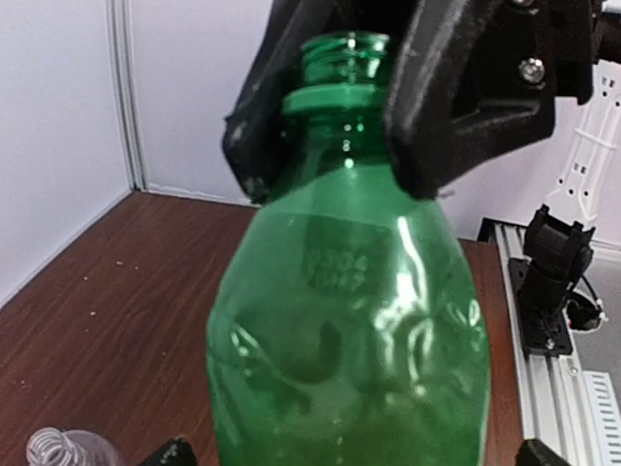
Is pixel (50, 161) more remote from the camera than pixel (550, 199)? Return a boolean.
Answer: true
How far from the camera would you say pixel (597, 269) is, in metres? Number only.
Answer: 0.594
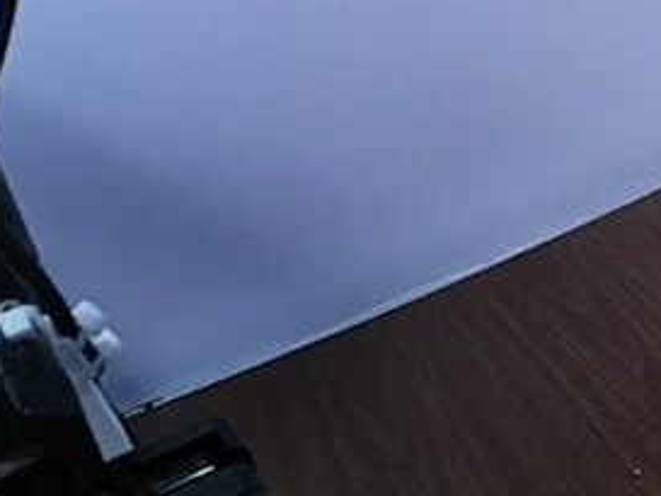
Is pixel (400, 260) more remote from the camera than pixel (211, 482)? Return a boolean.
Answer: true
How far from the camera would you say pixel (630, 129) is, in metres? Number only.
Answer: 0.792
